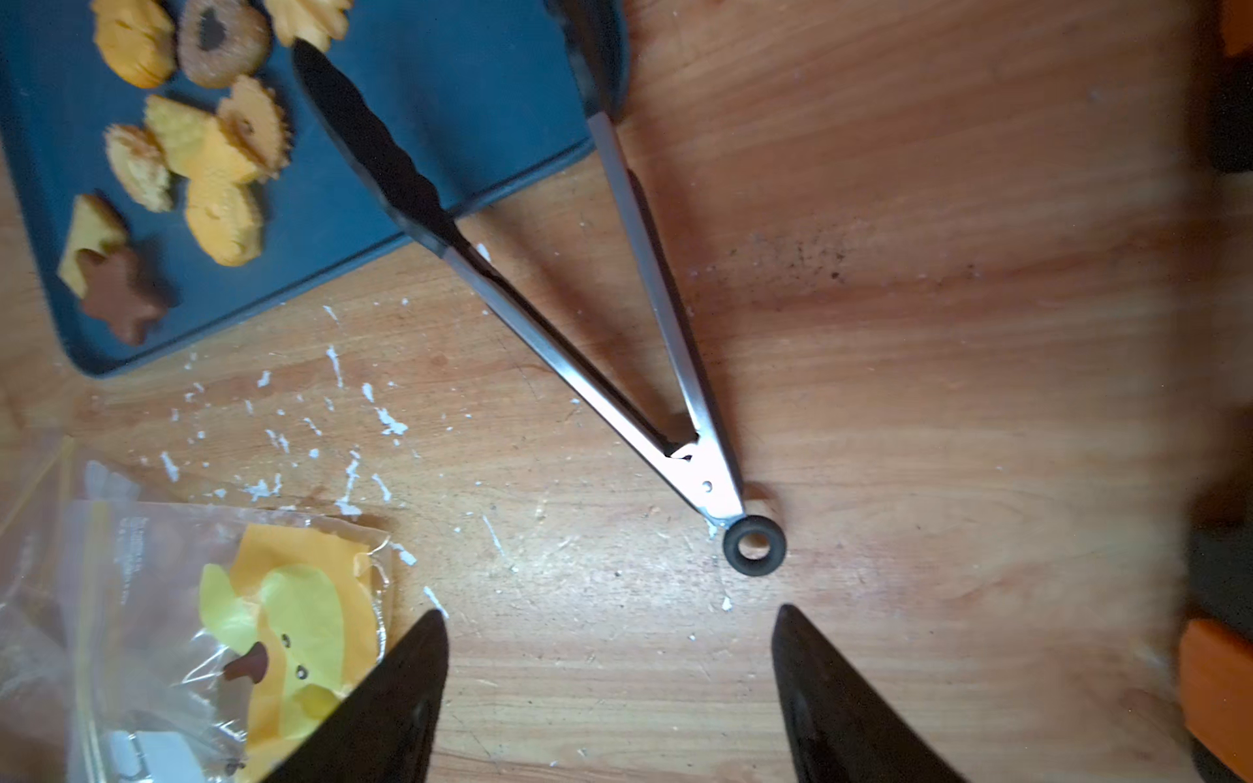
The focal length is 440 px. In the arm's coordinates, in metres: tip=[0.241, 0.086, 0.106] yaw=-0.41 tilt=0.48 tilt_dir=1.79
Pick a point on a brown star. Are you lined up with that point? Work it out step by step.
Brown star: pixel (119, 300)
Going straight down, the gripper lands at: (676, 504)
Gap right in the image ≈ -0.312 m
Gap up in the image ≈ 0.078 m
Image right, in the arm's axes = (cos(yaw), sin(yaw)) = (cos(-0.41), sin(-0.41)) = (0.917, -0.399)
Image up, in the arm's axes = (-sin(yaw), cos(yaw)) = (0.399, 0.917)
Move = gap right × image right + gap up × image up = -0.312 × (0.917, -0.399) + 0.078 × (0.399, 0.917) = (-0.255, 0.196) m
Goal = tip + move = (0.241, 0.086) + (-0.255, 0.196) = (-0.014, 0.282) m
Distance to move = √((-0.255)² + 0.196²) = 0.322 m
Lined up (within 0.02 m)? 0.322 ≥ 0.02, so no
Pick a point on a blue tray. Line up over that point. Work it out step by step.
Blue tray: pixel (459, 69)
Going straight down, the gripper lands at: (676, 504)
Gap right in the image ≈ -0.100 m
Gap up in the image ≈ 0.169 m
Image right, in the arm's axes = (cos(yaw), sin(yaw)) = (cos(-0.41), sin(-0.41)) = (0.917, -0.399)
Image up, in the arm's axes = (-sin(yaw), cos(yaw)) = (0.399, 0.917)
Move = gap right × image right + gap up × image up = -0.100 × (0.917, -0.399) + 0.169 × (0.399, 0.917) = (-0.024, 0.195) m
Goal = tip + move = (0.241, 0.086) + (-0.024, 0.195) = (0.217, 0.281) m
Distance to move = √((-0.024)² + 0.195²) = 0.196 m
Already lined up (within 0.02 m)? 0.196 ≥ 0.02, so no
